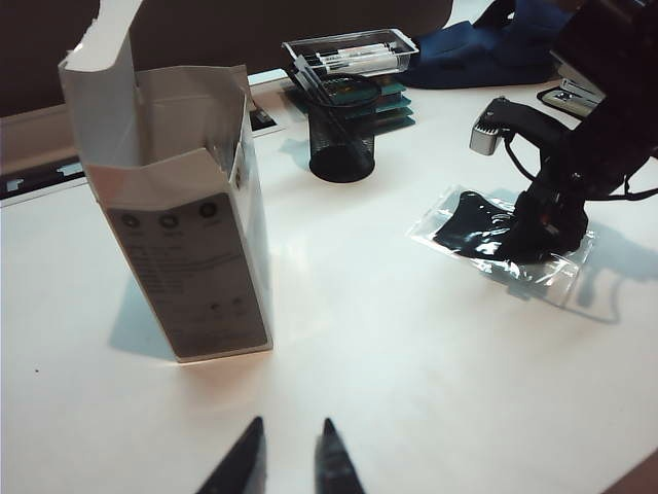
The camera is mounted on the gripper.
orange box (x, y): not in view
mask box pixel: (186, 237)
